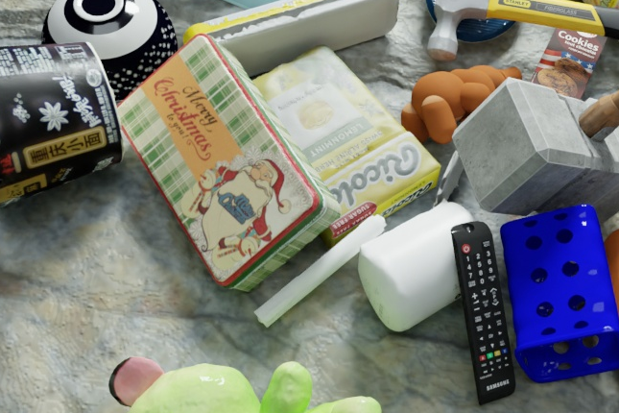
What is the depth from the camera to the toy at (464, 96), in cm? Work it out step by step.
Edge pixels: (424, 141), (507, 67)
Actual size parallel to the image plane ~ 10.4 cm
Apparent size = sqrt((507 - 424)**2 + (141 - 67)**2) = 111 px
Focal length ~ 880 px
Depth = focal length * actual size / apparent size = 880 * 10.4 / 111 = 82.5 cm
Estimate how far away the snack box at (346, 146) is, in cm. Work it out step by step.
Edge pixels: (302, 55), (386, 217)
Actual size parallel to the image plane ~ 16.4 cm
Apparent size = sqrt((386 - 302)**2 + (217 - 55)**2) = 182 px
Depth = focal length * actual size / apparent size = 880 * 16.4 / 182 = 79.3 cm
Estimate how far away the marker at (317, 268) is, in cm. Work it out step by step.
Edge pixels: (259, 321), (383, 218)
Actual size parallel to the image plane ~ 13.4 cm
Apparent size = sqrt((383 - 259)**2 + (321 - 218)**2) = 161 px
Depth = focal length * actual size / apparent size = 880 * 13.4 / 161 = 73.2 cm
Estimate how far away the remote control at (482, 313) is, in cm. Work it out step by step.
Edge pixels: (469, 222), (498, 399)
Actual size parallel to the image plane ~ 14.2 cm
Apparent size = sqrt((498 - 469)**2 + (399 - 222)**2) = 179 px
Depth = focal length * actual size / apparent size = 880 * 14.2 / 179 = 69.8 cm
